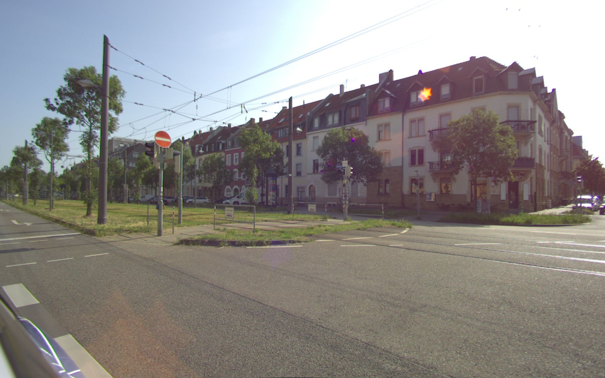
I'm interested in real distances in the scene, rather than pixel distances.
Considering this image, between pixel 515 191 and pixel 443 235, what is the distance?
26530 millimetres

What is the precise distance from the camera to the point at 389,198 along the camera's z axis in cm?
3910

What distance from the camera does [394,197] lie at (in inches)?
1523

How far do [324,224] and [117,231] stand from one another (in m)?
8.55

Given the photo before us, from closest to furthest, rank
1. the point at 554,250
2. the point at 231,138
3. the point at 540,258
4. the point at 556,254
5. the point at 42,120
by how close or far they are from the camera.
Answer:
the point at 540,258, the point at 556,254, the point at 554,250, the point at 42,120, the point at 231,138

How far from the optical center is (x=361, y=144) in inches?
1211

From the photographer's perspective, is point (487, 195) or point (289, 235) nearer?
point (289, 235)

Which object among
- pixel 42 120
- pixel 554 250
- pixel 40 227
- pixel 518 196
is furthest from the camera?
pixel 518 196

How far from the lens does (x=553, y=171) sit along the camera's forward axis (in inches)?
1739

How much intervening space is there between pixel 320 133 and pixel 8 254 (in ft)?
140

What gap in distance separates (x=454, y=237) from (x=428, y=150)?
28387 millimetres

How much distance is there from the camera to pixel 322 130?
47233 millimetres

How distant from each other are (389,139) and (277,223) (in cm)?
2836

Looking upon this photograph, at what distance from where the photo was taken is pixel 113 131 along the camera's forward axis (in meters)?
18.8

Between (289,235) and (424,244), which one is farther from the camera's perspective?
(289,235)

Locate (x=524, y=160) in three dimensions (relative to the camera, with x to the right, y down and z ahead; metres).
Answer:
(21.65, -2.52, 30.01)

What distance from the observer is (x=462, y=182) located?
1316 inches

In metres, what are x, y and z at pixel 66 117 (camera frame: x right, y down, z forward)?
(-11.77, -3.51, 16.02)

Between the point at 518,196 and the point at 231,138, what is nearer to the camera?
the point at 518,196

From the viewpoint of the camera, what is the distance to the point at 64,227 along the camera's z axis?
1397cm

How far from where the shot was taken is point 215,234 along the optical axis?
9976 mm

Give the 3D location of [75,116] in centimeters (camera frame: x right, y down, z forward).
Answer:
(-1207, -376, 1708)

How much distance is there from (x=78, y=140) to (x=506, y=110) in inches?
1417
